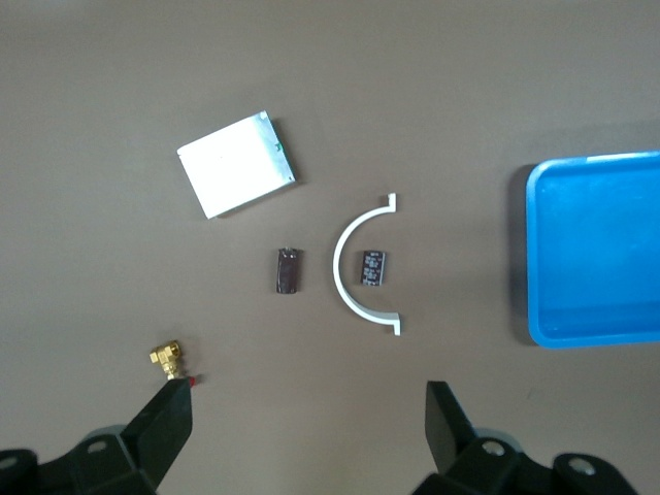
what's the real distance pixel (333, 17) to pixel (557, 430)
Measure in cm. 69.1 cm
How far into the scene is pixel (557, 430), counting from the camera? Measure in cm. 61.0 cm
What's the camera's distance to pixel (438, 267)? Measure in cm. 58.0 cm
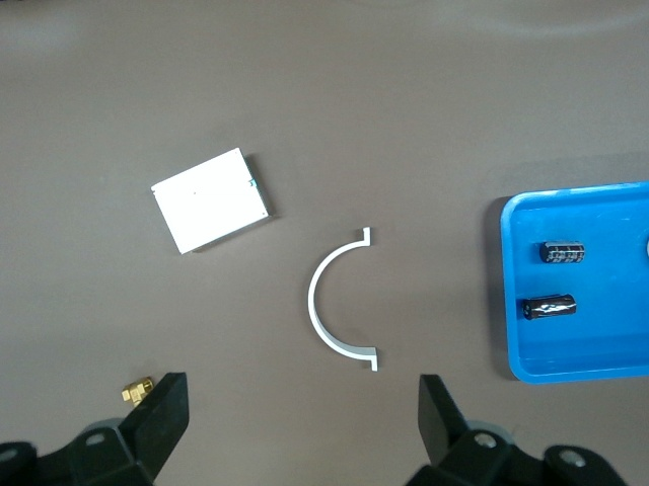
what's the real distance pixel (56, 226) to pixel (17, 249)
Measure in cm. 6.7 cm
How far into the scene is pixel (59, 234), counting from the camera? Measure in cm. 56.5 cm
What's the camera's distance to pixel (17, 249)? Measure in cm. 56.7 cm
